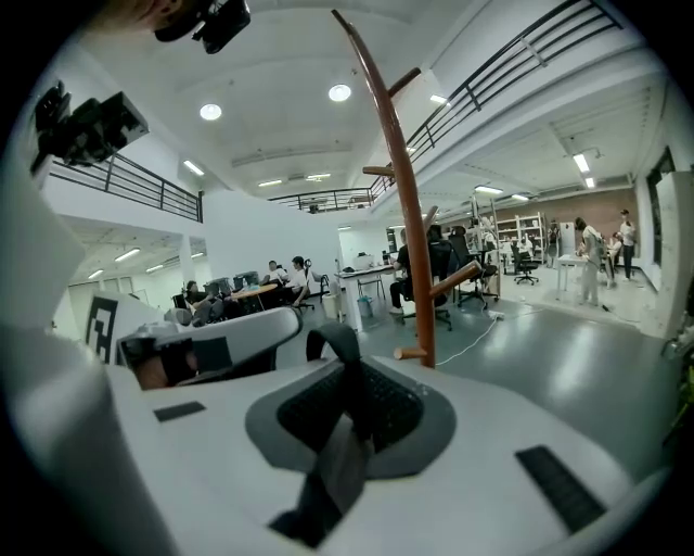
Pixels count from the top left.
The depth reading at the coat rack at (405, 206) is 0.26 meters.
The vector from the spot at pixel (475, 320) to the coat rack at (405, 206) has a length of 2.24 meters.
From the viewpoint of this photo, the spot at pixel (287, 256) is 4.16 meters away.
